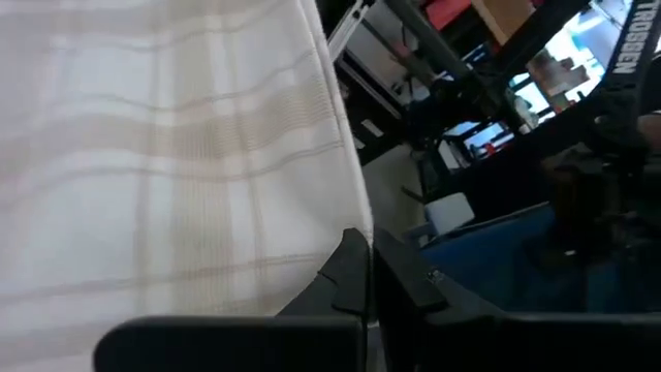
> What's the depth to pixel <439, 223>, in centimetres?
103.6cm.
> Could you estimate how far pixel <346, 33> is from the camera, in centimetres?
45.9cm.
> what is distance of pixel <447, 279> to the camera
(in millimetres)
70mm.
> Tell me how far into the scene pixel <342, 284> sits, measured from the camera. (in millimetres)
68mm.
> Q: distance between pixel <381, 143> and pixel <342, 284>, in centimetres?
58.7cm.
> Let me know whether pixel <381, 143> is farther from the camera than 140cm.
Nope.
